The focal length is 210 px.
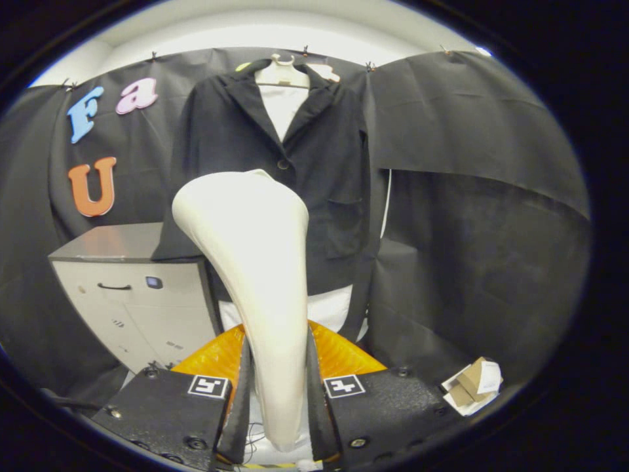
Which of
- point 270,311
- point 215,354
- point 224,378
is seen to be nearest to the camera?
point 224,378

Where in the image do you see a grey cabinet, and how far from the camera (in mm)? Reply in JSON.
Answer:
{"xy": [138, 295], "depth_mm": 363}

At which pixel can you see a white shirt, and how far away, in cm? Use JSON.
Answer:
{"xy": [282, 108], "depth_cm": 39.1}

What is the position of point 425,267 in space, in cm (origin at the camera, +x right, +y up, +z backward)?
(41.3, -12.9, -69.1)

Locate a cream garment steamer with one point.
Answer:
(249, 249)

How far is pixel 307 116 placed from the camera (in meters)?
0.380

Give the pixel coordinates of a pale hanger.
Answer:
[282,71]

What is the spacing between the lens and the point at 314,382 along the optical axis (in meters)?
0.067

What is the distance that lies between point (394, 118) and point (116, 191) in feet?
3.802

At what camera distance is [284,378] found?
0.090 metres

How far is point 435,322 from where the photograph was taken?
0.613 metres

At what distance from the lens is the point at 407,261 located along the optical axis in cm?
76.7

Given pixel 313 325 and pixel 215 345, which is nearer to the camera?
pixel 215 345

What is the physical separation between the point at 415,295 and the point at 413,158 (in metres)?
0.570

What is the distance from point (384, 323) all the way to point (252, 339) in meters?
0.902

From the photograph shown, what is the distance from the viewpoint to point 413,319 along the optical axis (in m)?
0.707

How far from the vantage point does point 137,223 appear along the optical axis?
0.619 m

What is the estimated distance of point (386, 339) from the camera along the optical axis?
80.6 centimetres

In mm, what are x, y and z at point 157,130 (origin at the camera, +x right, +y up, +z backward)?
(-575, 479, -534)

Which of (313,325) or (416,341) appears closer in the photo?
(313,325)

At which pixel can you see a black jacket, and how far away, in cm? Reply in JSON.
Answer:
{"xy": [315, 151], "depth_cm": 42.6}

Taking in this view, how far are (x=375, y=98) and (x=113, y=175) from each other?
1.179 metres
